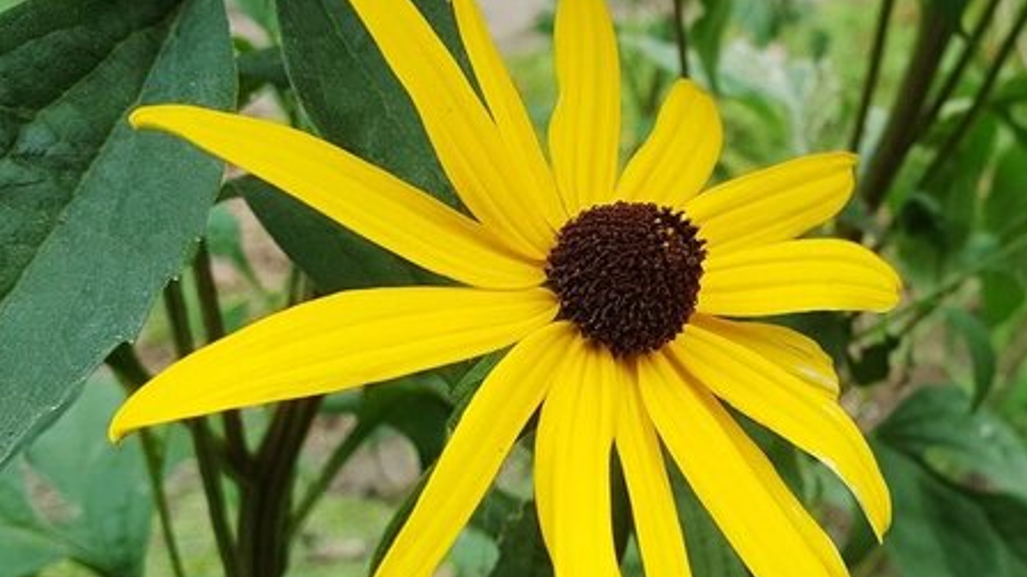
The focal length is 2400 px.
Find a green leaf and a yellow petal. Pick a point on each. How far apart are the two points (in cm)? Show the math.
Green leaf: at (350, 99), depth ≈ 23.6 cm
Yellow petal: at (336, 348), depth ≈ 22.6 cm
Offset in the image plane ≈ 2.4 cm
Depth offset = 23.6 - 22.6 = 1.0 cm
Distance = √(offset in the image plane² + depth offset²) = √(2.4² + 1.0²) = 2.6 cm
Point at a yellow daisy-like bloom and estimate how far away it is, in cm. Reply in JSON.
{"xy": [566, 327], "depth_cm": 24.8}
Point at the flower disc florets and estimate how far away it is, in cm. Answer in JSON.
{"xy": [628, 274], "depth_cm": 24.5}
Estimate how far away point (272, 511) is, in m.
0.312
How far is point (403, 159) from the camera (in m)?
0.239
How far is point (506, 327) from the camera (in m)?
0.242
